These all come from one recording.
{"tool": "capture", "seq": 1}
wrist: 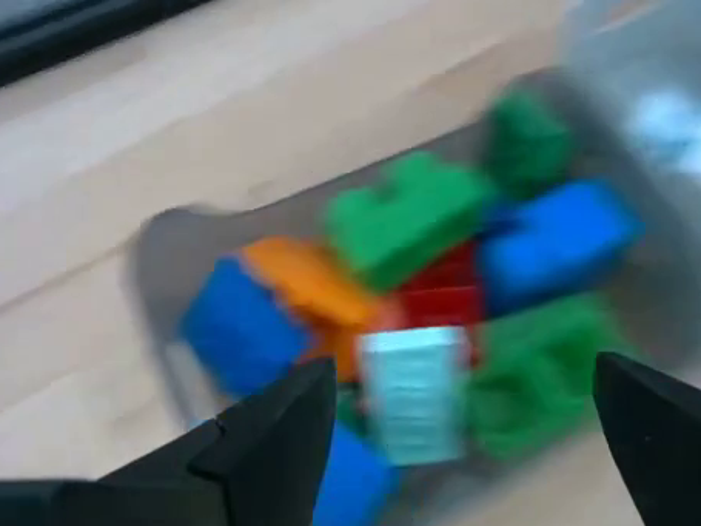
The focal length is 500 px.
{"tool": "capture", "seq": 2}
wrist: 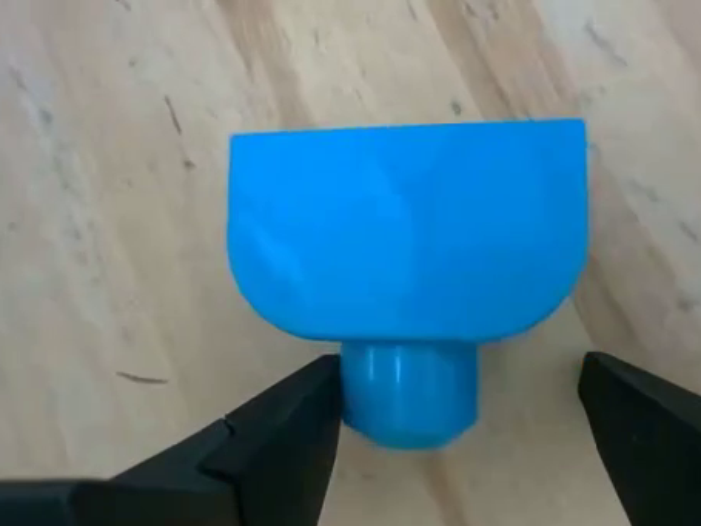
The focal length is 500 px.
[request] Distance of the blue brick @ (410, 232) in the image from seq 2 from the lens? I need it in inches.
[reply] Approximately 3 inches.
